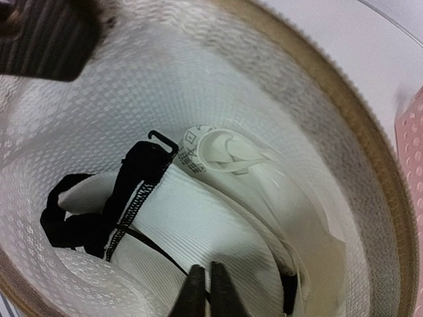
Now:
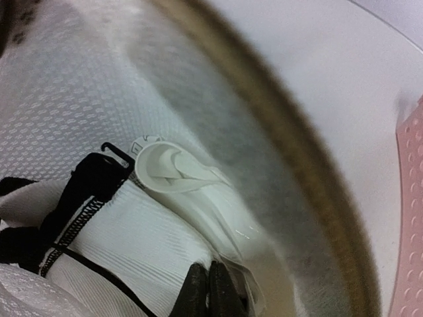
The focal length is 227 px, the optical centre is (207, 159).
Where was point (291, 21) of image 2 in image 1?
[295, 19]
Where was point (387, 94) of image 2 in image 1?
[387, 89]
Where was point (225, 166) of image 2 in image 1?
hidden
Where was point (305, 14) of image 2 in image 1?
[309, 11]
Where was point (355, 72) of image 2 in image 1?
[357, 69]
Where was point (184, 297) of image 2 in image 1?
on the gripper
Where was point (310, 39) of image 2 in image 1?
[314, 37]
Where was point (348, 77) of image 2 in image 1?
[350, 73]
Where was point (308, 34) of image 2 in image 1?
[313, 31]
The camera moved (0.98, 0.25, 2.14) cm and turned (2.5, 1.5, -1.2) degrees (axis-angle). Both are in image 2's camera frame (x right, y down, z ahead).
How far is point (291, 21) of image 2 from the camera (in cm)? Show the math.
Match in image 1: (295, 19)
Lens distortion: too large to triangulate
Estimated depth ≈ 25.9 cm
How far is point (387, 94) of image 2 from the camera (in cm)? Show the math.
Match in image 1: (387, 89)
Lens distortion: too large to triangulate
Estimated depth ≈ 20.1 cm
